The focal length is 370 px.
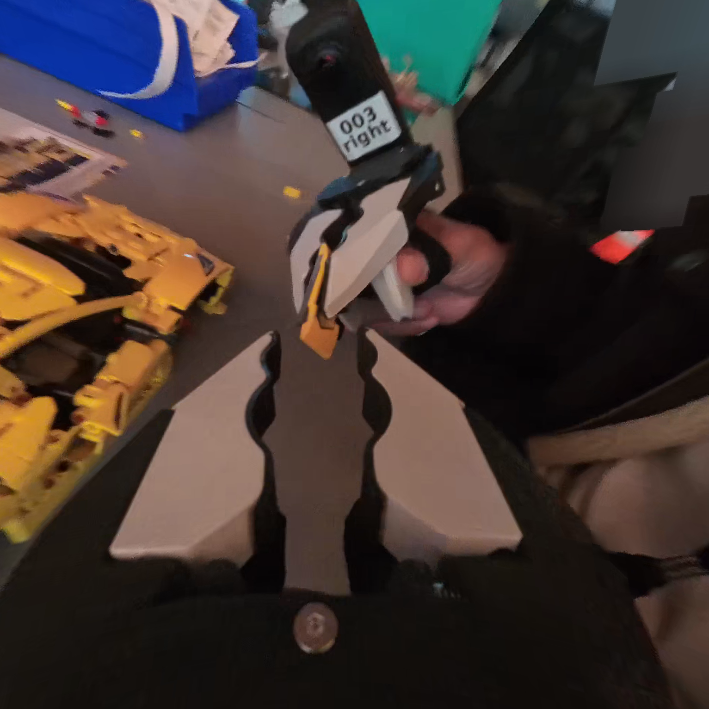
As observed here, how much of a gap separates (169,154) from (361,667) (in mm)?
457

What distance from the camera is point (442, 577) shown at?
6.3 centimetres

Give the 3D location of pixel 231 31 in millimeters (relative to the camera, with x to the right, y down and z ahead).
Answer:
(-168, -431, 505)

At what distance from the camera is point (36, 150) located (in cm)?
30.0

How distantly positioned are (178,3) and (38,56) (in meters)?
0.162

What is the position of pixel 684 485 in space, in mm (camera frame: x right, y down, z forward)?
(191, 78, 232)

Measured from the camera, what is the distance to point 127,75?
1.251 ft

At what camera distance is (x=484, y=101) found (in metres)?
1.221

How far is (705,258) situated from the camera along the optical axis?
0.225 m

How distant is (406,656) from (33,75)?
1.929ft

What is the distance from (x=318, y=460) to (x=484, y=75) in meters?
6.042

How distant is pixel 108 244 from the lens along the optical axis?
0.205 meters

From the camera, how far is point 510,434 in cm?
27.0

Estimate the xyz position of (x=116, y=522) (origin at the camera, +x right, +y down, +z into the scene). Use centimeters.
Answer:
(-4.3, 3.0, 6.2)

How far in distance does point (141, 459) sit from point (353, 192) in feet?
0.655

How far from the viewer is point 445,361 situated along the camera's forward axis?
0.296m

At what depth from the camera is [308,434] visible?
22.4 centimetres

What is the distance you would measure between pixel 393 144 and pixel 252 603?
0.267 metres
